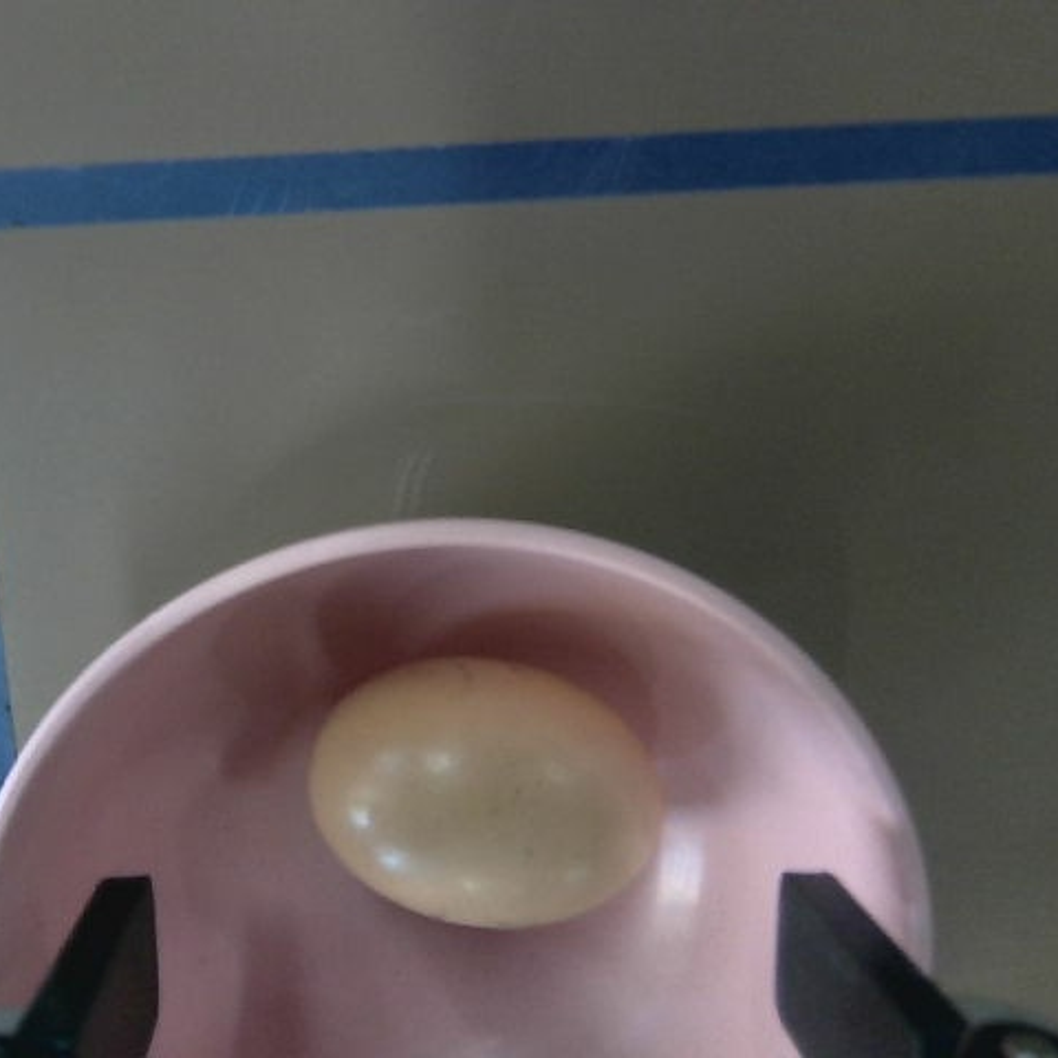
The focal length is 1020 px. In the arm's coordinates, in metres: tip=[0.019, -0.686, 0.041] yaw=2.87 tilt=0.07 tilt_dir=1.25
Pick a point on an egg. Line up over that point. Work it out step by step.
Egg: at (479, 787)
Where the gripper would land: (459, 896)
Error right in the picture ~ 0.003 m
Error up in the picture ~ 0.018 m
Picture right, in the arm's axes = (cos(yaw), sin(yaw)) = (cos(2.87), sin(2.87)) = (-0.963, 0.268)
Picture up, in the arm's axes = (-sin(yaw), cos(yaw)) = (-0.268, -0.963)
Move = error right * picture right + error up * picture up = 0.003 * (-0.963, 0.268) + 0.018 * (-0.268, -0.963) = (-0.008, -0.017) m
New position = tip + move = (0.019, -0.686) + (-0.008, -0.017) = (0.011, -0.703) m
Distance to move = sqrt((-0.008)**2 + (-0.017)**2) = 0.019 m
Lined up before the move (within 0.02 m)? 0.019 < 0.02, so yes
